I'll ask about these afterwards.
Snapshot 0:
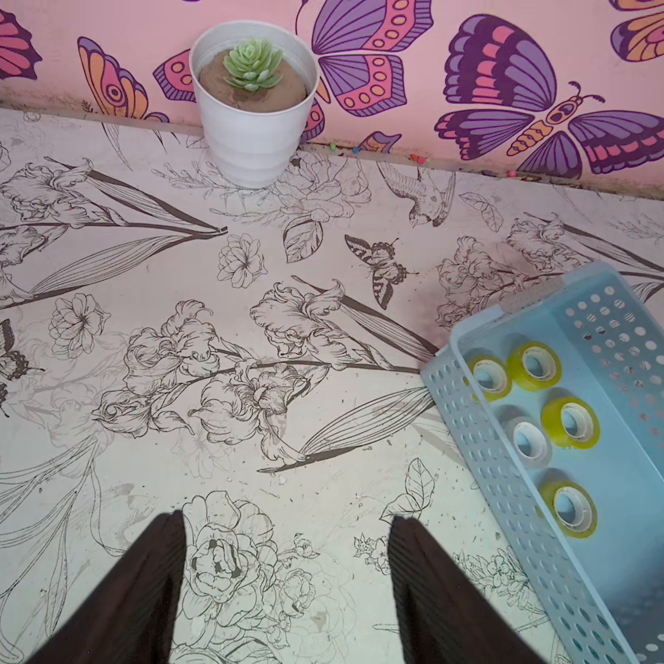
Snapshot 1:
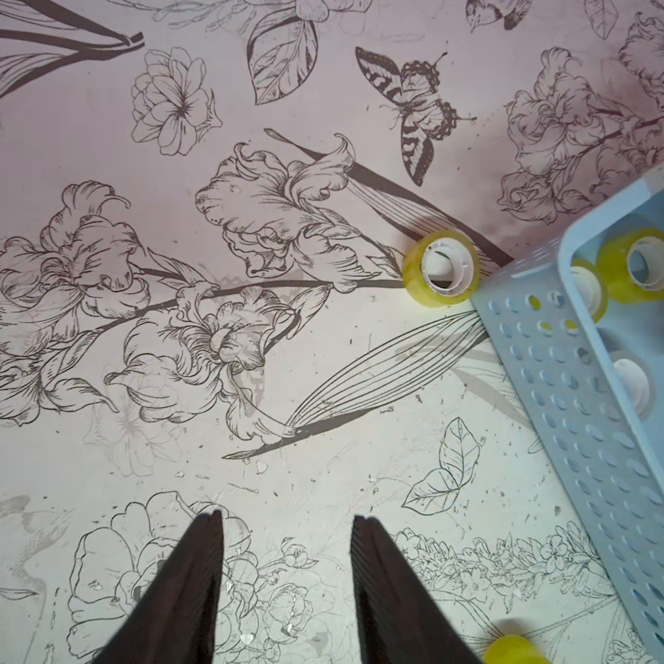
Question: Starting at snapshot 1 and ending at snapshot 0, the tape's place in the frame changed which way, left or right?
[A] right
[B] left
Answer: [A] right

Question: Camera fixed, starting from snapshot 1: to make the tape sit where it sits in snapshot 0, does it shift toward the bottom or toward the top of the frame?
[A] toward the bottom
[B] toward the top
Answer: [A] toward the bottom

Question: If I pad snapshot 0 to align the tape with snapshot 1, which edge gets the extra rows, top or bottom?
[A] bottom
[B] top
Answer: [A] bottom

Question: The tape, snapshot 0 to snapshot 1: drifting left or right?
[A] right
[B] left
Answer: [B] left

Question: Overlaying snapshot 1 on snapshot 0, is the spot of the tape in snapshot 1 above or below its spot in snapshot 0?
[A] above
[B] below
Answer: [A] above

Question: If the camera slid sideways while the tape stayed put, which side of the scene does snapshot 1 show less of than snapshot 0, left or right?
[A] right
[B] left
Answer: [B] left

